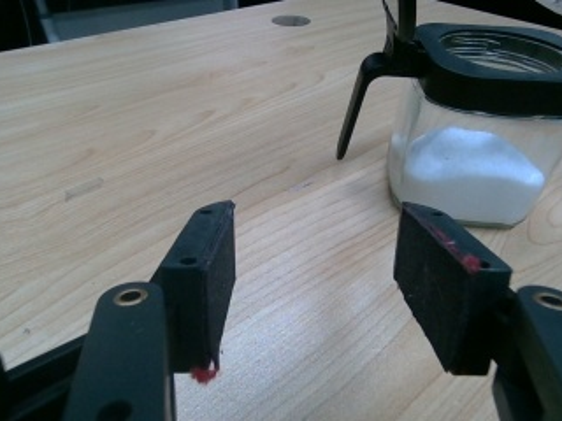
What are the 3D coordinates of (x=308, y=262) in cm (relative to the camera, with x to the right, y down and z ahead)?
(1.3, 2.5, 18.4)

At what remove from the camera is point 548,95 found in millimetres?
150

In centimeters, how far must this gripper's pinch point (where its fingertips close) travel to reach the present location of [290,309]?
6.1

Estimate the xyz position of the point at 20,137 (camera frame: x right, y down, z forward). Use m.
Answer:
(-0.181, -0.051, 0.262)

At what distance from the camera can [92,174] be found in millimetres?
233

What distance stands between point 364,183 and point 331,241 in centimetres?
5.5

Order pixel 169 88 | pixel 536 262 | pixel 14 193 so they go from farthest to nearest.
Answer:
pixel 169 88 → pixel 14 193 → pixel 536 262

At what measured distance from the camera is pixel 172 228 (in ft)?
0.65

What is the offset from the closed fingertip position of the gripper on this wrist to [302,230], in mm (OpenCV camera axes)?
(2, 3, 86)

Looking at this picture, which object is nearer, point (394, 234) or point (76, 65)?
point (394, 234)

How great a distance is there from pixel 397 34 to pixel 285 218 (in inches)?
4.05

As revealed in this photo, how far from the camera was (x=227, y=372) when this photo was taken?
0.14 m

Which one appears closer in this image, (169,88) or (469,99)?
(469,99)

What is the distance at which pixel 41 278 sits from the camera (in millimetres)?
173

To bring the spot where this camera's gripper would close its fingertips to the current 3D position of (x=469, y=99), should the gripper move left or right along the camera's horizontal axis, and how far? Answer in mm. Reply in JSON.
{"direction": "right", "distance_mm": 68}

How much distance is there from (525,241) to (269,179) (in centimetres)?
14.3

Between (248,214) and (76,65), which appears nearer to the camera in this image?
(248,214)

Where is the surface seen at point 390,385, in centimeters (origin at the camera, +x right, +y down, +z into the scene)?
(4.0, 6.4, 14.0)

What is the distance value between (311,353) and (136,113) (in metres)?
0.23

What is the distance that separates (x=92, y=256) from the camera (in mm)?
183

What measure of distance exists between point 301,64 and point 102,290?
11.39 inches

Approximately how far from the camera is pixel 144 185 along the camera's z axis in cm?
22.6

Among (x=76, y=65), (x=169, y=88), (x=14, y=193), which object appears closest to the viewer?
(x=14, y=193)

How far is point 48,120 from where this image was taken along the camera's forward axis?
0.28 meters

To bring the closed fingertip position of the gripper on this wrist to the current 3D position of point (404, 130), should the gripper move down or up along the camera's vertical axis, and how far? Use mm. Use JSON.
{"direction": "up", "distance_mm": 49}

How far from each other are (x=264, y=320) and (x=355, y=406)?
0.05 meters

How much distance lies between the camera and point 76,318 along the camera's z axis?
15.8 centimetres
